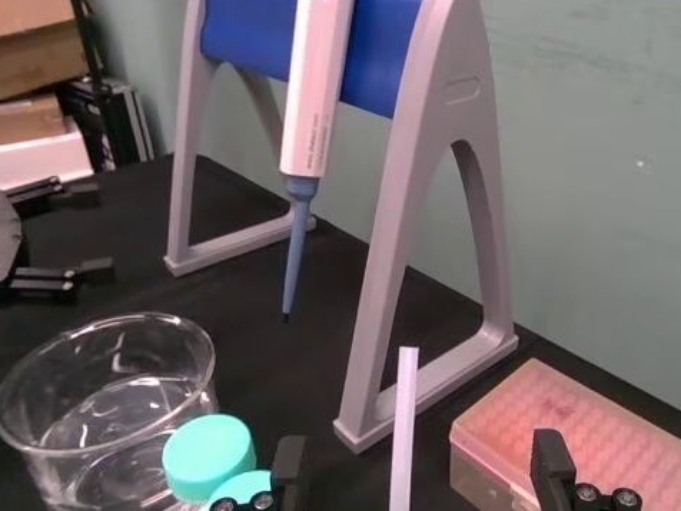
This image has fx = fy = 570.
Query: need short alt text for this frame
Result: Lab bench with a pipette on a stand, seen from a robot gripper.
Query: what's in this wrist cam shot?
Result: A pipette hangs on a grey and blue stand on a black tabletop, with a clear glass container, teal caps, a thin white strip and a translucent pinkish box nearby.
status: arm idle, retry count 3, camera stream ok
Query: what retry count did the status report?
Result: The status reported a retry count of 3.
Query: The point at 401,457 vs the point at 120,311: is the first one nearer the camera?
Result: yes
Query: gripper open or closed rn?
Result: Open, fingers apart
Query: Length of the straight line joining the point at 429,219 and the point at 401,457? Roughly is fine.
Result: roughly 72 centimetres
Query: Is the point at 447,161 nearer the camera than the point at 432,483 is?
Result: no
